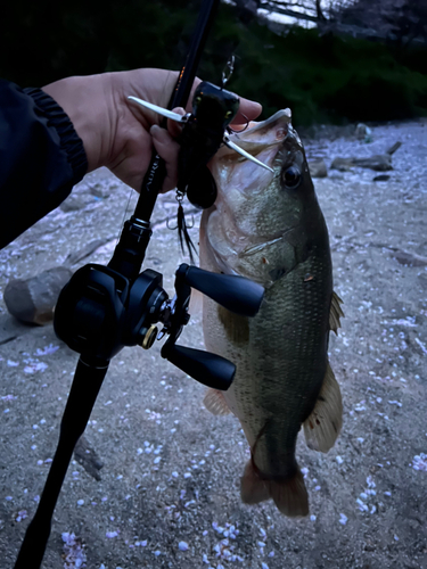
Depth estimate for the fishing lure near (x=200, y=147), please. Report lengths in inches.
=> 13.6 inches
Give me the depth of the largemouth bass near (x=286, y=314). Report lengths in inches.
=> 17.1 inches
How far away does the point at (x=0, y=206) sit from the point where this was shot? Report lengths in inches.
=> 13.4 inches
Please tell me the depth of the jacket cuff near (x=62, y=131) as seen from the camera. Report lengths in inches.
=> 14.7 inches
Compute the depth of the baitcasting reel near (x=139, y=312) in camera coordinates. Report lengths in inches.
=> 12.7 inches
